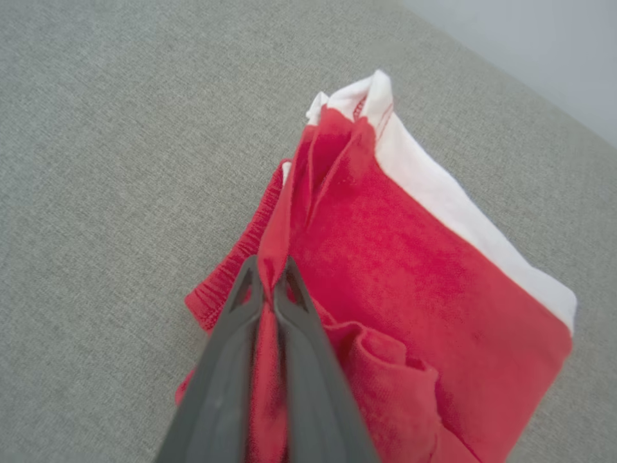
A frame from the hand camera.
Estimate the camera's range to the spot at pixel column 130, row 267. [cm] ~15.6 cm
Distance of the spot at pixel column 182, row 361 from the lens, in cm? ~14.8 cm
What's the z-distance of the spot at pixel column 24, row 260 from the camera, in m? ~0.150 m
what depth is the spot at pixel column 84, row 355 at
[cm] ~14.3 cm
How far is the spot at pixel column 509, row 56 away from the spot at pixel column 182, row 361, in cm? ~33.1 cm
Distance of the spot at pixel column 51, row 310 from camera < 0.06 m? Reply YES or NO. NO
